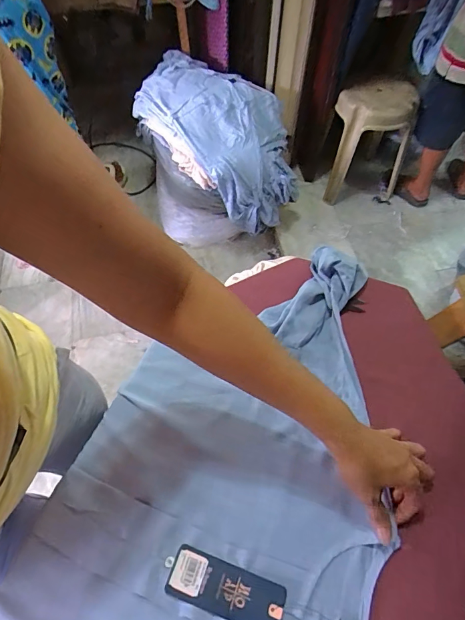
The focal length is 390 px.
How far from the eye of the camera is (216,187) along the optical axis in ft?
4.560

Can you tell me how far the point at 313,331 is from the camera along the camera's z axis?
1.816ft

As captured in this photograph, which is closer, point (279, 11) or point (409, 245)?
point (279, 11)

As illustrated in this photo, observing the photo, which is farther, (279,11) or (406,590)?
(279,11)

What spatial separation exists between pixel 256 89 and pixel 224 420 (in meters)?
1.282

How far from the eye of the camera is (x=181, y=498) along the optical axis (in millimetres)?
453

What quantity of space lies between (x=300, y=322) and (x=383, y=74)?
55.23 inches

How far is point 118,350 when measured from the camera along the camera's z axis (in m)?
1.497

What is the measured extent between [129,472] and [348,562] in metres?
0.266

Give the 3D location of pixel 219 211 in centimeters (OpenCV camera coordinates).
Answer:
(-5.2, -39.3, 154.4)

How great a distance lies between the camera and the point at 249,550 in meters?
0.422

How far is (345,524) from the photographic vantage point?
17.01 inches

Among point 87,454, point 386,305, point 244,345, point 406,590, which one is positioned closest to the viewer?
point 244,345

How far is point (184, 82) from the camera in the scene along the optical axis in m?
1.429

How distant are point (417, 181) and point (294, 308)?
1.622 metres

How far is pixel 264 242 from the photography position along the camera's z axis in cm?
173.2

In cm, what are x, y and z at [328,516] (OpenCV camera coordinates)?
(10.9, 23.4, 43.8)

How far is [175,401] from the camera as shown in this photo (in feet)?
1.719

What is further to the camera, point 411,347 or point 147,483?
point 411,347

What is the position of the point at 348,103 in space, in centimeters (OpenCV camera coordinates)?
(44.9, -80.2, 150.0)

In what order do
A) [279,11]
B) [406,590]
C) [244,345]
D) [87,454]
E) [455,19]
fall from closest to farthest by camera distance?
[244,345] → [406,590] → [87,454] → [455,19] → [279,11]

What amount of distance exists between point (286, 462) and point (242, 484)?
2.37 inches

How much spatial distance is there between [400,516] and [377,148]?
5.795ft
